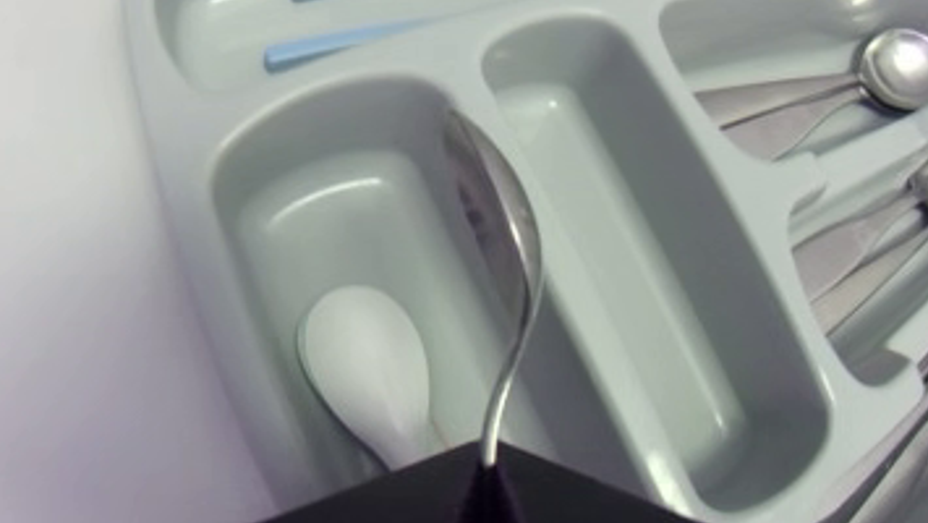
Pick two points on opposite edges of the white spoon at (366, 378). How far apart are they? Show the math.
Physical span: about 2.7 cm
Edge pixels: (322, 398), (425, 353)
Span in the image = sqrt((425 - 322)^2 + (398 - 353)^2) = 112 px
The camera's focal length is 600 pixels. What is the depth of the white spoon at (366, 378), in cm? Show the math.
Distance = focal length * physical span / span in the image = 600 * 2.7 / 112 = 14.5 cm
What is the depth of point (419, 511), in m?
0.066
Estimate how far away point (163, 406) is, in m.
0.130
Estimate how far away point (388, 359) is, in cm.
13.9
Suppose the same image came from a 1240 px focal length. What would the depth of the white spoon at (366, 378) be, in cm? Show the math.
Distance = focal length * physical span / span in the image = 1240 * 2.7 / 112 = 29.9 cm
